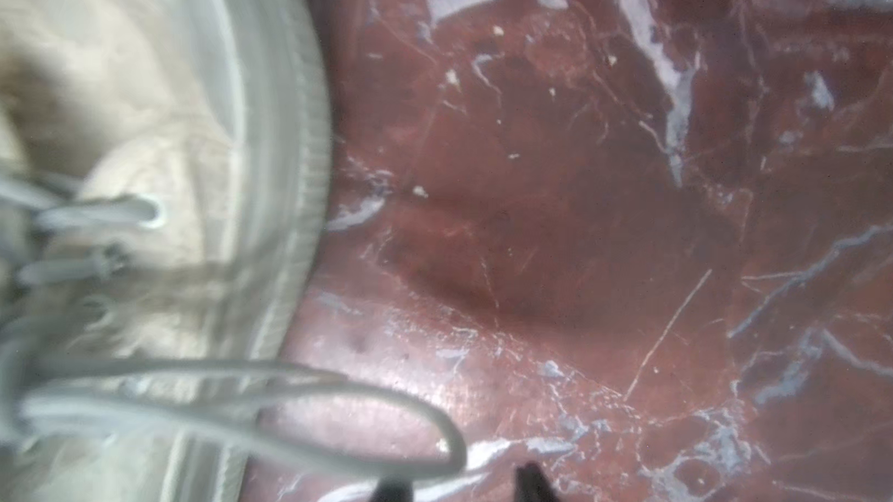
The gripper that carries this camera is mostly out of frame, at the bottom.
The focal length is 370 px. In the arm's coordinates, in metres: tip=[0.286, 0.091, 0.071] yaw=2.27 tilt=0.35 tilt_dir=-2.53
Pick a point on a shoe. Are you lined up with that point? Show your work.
Shoe: at (135, 167)
Going straight down, the gripper lands at: (458, 381)
Gap right in the image: about -0.082 m
Gap up in the image: about 0.075 m
Image right, in the arm's axes = (cos(yaw), sin(yaw)) = (cos(2.27), sin(2.27)) = (-0.644, 0.765)
Image up, in the arm's axes = (-sin(yaw), cos(yaw)) = (-0.765, -0.644)
Move = gap right * image right + gap up * image up = -0.082 * (-0.644, 0.765) + 0.075 * (-0.765, -0.644) = (-0.005, -0.111) m
Target = tip + move = (0.286, 0.091) + (-0.005, -0.111) = (0.281, -0.020) m
Length of the move = sqrt((-0.005)^2 + (-0.111)^2) = 0.111 m
Lined up (within 0.02 m)? 0.111 >= 0.02, so no
